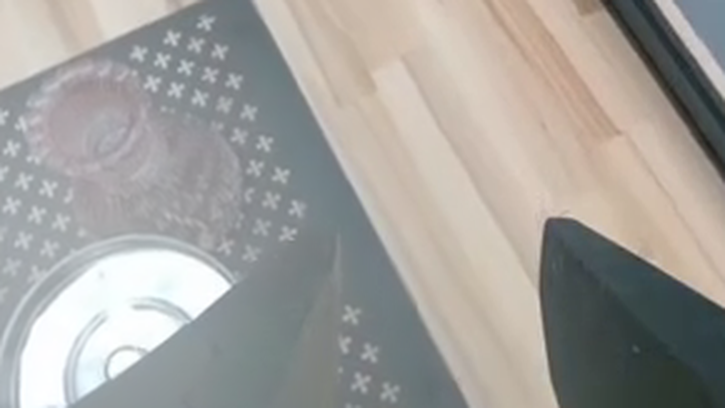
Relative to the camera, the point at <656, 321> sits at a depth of 75 mm.
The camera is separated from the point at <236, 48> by 351 mm.
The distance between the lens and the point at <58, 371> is 232 mm.
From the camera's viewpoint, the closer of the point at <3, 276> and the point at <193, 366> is the point at <193, 366>.
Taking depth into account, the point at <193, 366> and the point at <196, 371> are 1 mm apart.
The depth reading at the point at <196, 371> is 67 mm.
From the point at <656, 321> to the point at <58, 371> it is 196 mm.
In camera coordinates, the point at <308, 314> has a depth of 79 mm.
